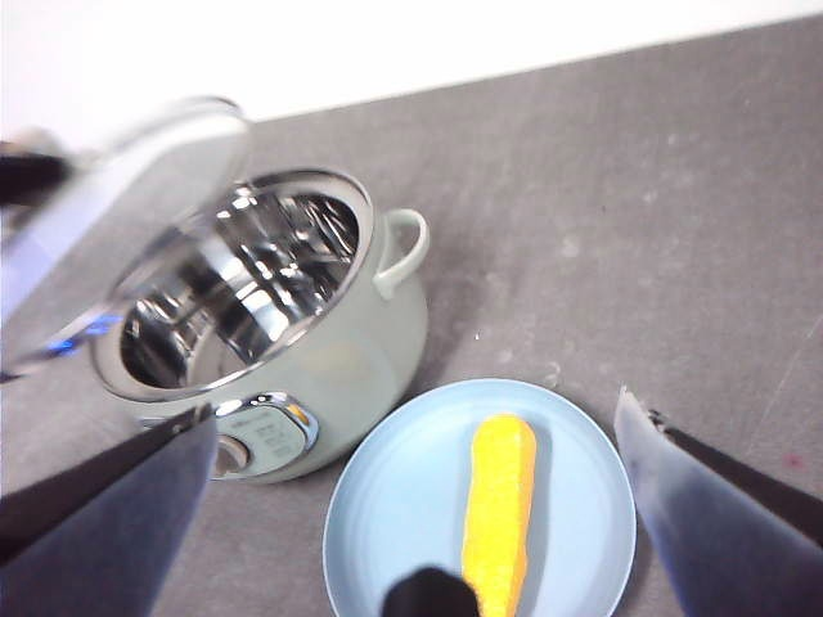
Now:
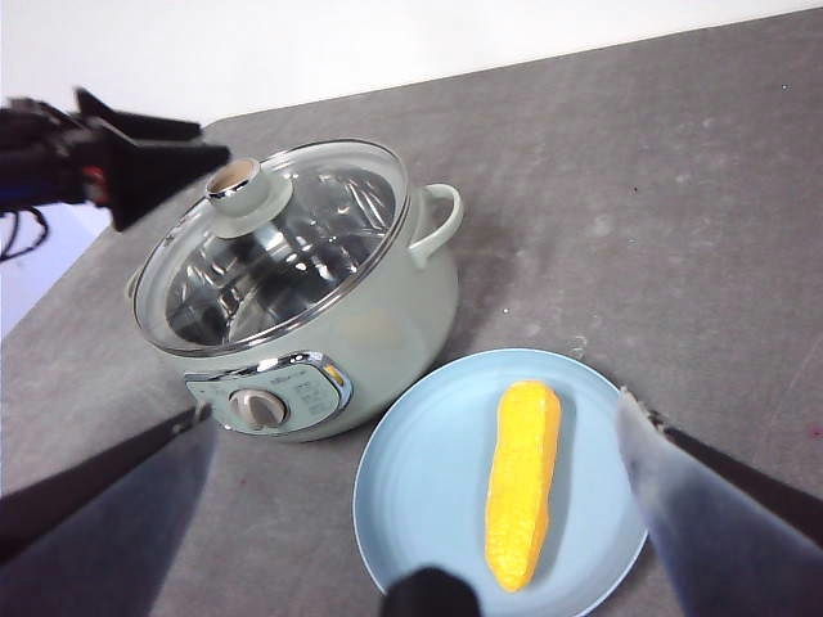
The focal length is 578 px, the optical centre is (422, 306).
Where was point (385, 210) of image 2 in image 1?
[348, 234]
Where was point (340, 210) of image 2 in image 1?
[301, 235]
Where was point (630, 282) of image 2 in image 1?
[602, 305]
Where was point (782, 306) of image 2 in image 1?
[754, 329]
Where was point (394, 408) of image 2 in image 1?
[364, 445]
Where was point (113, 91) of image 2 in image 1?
[65, 109]
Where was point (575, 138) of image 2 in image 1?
[541, 155]
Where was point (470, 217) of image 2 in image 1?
[437, 239]
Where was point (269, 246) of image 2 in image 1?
[227, 274]
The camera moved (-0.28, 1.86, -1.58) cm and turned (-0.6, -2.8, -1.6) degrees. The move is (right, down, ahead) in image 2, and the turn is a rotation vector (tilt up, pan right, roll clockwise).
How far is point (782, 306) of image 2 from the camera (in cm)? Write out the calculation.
Match in image 1: (754, 329)
Lens distortion: small
Corrected for the turn = (754, 329) rotated by (0.6, 2.8, 1.6) degrees = (792, 333)
Disparity in y = 333 − 306 = 27 px
Pixels from centre = 333 − 306 = 27 px
Depth = (focal length × move down − pixels from centre × move ahead) / disparity = (578 × 1.86 − 27 × (-1.58)) / 27 = (1075.08 − (-42.66)) / 27 = 1117.74 / 27 = 41.4 cm
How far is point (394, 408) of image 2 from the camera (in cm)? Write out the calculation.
Match in image 1: (364, 445)
Lens distortion: small
Corrected for the turn = (364, 445) rotated by (0.6, 2.8, 1.6) degrees = (389, 437)
Disparity in y = 437 − 408 = 29 px
Pixels from centre = 437 − 306 = 131 px
Depth = (focal length × move down − pixels from centre × move ahead) / disparity = (578 × 1.86 − 131 × (-1.58)) / 29 = (1075.08 − (-206.98)) / 29 = 1282.06 / 29 = 44.2 cm
